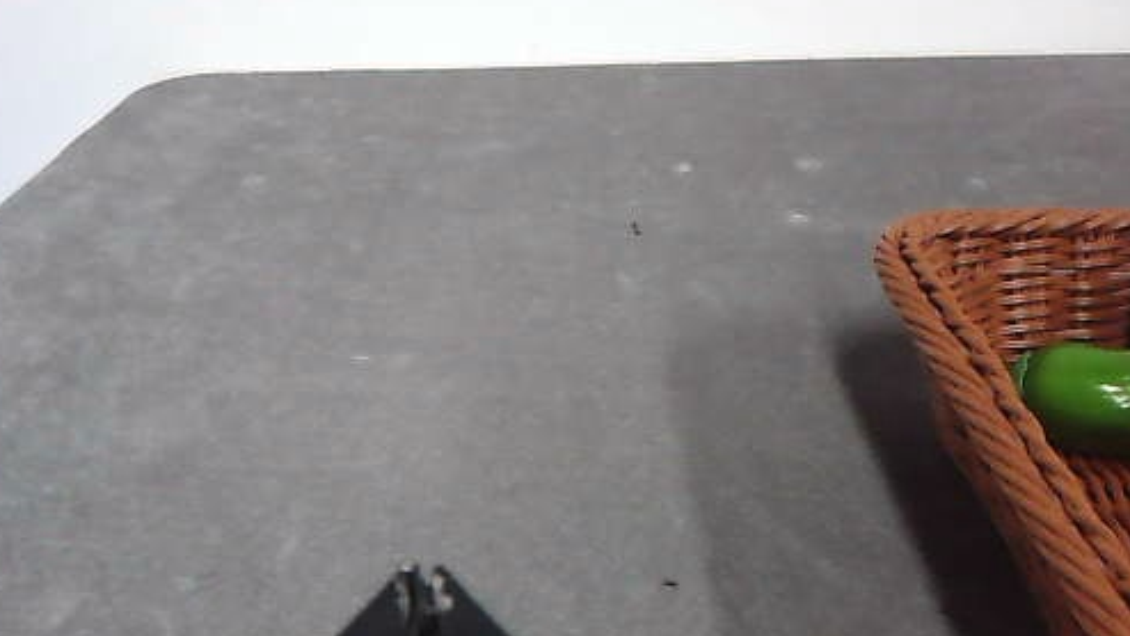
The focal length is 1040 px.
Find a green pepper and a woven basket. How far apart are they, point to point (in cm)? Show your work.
Green pepper: at (1078, 385), depth ≈ 31.1 cm
Woven basket: at (987, 287), depth ≈ 34.9 cm
Difference in the image plane ≈ 3.4 cm
Depth difference = 34.9 − 31.1 = 3.8 cm
Straight-line distance = √(difference in the image plane² + depth difference²) = √(3.4² + 3.8²) = 5.1 cm
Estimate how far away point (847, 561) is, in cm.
30.4
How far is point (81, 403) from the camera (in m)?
0.398
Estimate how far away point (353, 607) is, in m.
0.299
